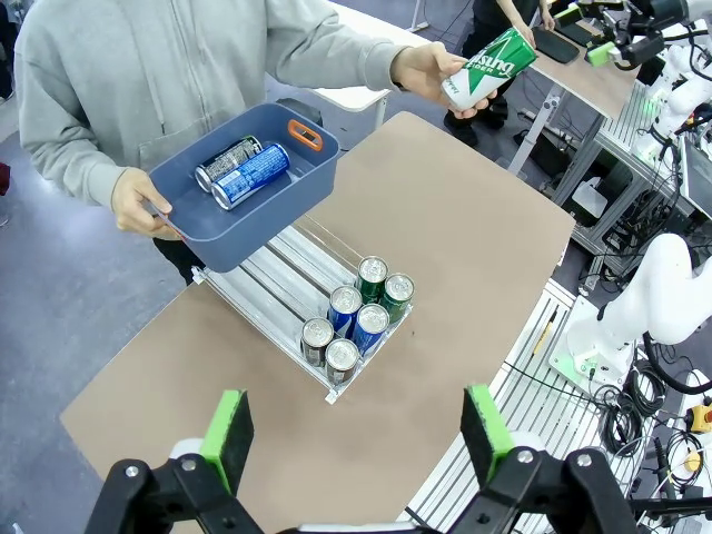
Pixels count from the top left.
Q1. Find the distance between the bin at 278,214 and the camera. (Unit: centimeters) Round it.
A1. 60

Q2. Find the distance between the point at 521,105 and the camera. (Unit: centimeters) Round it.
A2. 278

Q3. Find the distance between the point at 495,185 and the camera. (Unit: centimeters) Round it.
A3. 102

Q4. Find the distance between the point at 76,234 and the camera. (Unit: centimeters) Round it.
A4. 177

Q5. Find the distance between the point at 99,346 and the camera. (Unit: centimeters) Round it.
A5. 151

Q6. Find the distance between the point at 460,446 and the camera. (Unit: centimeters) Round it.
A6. 80

